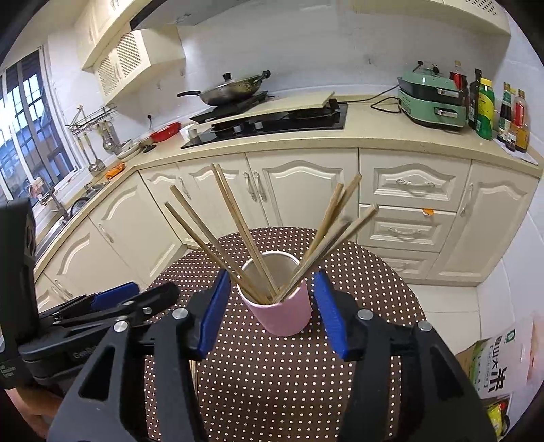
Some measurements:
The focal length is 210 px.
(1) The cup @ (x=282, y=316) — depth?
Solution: 22.4 centimetres
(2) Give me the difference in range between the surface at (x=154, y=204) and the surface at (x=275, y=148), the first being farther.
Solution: 53.8 centimetres
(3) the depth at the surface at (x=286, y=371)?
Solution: 22.9 centimetres
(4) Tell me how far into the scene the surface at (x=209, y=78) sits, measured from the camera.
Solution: 105.9 centimetres
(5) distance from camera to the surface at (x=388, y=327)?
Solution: 6.6 centimetres
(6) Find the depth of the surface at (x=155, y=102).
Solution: 130.8 centimetres
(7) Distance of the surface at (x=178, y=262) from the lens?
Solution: 44.2 centimetres
